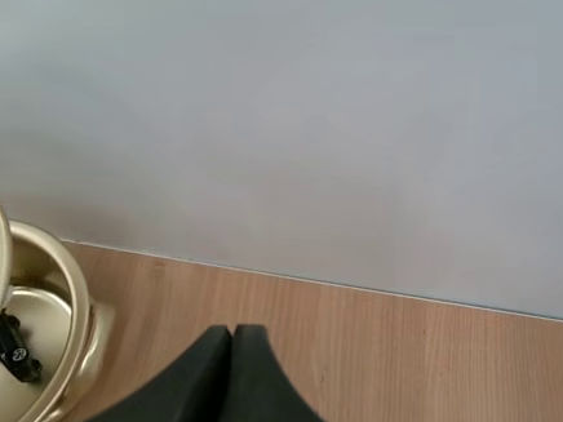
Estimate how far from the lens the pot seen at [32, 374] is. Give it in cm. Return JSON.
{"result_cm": 33.3}
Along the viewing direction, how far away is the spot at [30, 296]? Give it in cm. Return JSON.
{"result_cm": 37.3}
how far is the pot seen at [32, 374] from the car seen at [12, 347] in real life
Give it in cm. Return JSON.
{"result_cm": 2.4}
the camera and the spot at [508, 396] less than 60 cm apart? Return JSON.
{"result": true}
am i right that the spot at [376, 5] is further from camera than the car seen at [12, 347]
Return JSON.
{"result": false}
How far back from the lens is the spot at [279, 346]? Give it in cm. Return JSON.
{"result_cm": 36.9}
